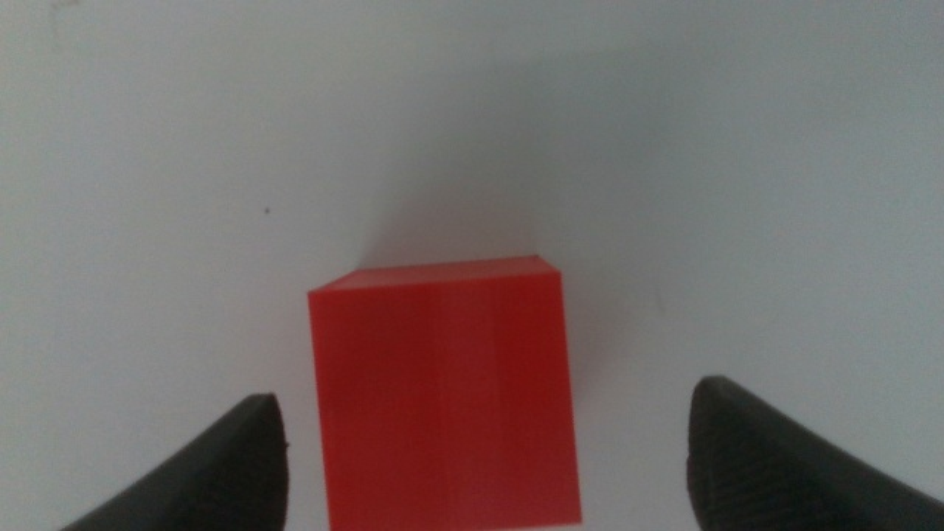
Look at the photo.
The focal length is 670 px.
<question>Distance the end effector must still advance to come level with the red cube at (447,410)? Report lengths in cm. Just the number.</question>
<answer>1.5</answer>
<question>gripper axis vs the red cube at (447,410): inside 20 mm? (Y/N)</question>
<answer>Y.</answer>
